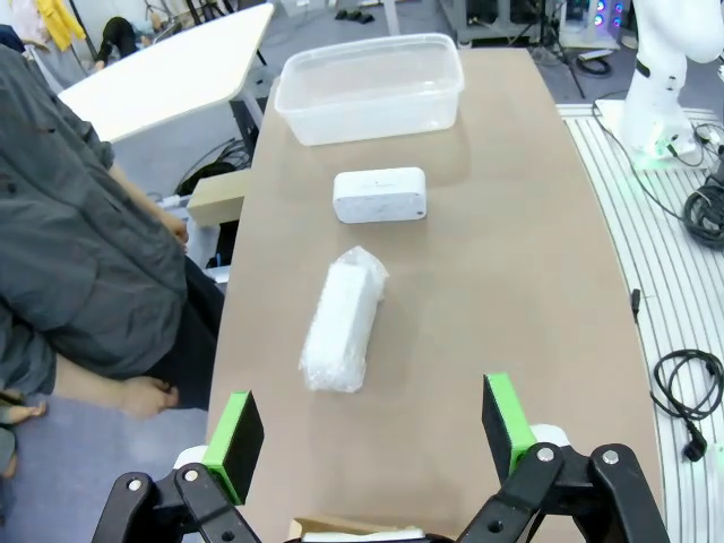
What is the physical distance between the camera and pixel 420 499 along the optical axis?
433mm

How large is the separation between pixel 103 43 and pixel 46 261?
13.845 ft

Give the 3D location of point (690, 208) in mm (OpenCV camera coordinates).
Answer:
(687, -146, 665)

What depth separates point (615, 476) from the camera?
79 millimetres

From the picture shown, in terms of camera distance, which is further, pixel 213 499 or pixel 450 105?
pixel 450 105

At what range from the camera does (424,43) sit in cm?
71.8

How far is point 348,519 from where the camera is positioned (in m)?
0.43

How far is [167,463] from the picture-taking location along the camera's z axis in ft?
4.73

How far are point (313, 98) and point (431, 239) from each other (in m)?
0.43

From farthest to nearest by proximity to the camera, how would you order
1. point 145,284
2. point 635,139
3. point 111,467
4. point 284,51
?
point 284,51 > point 111,467 > point 635,139 > point 145,284

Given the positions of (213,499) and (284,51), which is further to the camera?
(284,51)

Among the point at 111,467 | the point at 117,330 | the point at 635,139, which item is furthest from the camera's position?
the point at 111,467

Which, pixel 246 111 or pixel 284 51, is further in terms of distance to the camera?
pixel 284 51

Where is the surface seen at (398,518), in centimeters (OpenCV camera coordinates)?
(4.0, 28.3, 42.6)

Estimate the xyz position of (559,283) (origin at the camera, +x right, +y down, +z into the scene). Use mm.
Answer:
(270, 7, 528)

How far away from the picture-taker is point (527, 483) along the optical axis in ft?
0.27

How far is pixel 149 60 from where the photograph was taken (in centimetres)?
119.1

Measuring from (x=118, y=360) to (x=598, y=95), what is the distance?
2.49m

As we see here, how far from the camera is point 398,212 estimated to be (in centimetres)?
60.4

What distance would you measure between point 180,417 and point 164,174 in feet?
4.91

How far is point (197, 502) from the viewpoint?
0.08 m

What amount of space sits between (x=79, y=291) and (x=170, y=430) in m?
1.23

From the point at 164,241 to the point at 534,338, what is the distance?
0.65 meters
